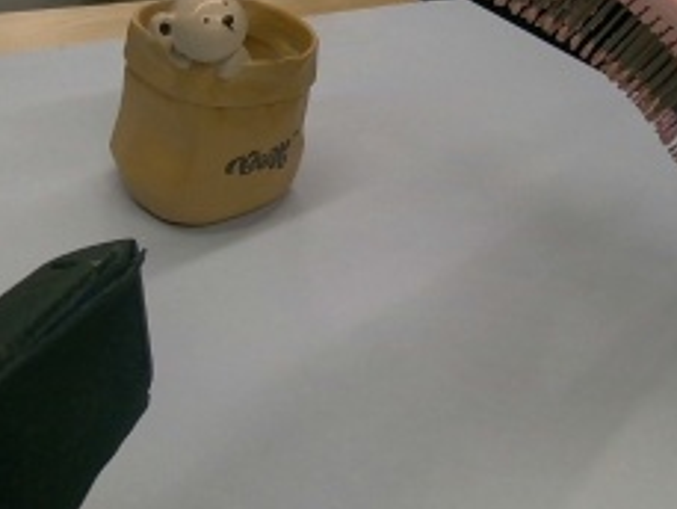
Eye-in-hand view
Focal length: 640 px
Is the spot at [211, 395] nearer to the camera than the spot at [42, 466], or the other way round?
A: the spot at [42, 466]
B: the spot at [211, 395]
Answer: A
Let me know the depth of the spot at [566, 250].
A: 69.8 cm
B: 147.1 cm
C: 33.1 cm
Answer: C
So how far away from us is the spot at [1, 155] in this picture?
A: 20.3 cm
B: 29.7 cm
Answer: B
